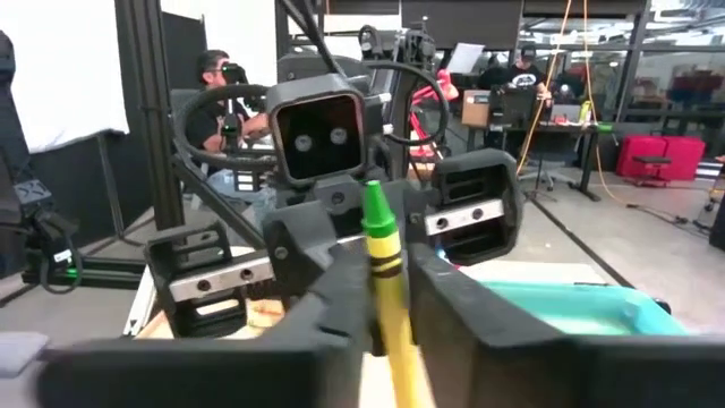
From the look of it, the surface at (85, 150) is 2.32 m from the camera.
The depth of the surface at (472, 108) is 3.67 m.
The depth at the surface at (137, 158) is 2.79 m.
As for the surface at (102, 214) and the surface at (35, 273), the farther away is the surface at (102, 214).
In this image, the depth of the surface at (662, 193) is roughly 3.94 m.
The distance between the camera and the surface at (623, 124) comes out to 4.35 m.
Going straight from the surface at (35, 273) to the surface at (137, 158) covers 2.48 m.
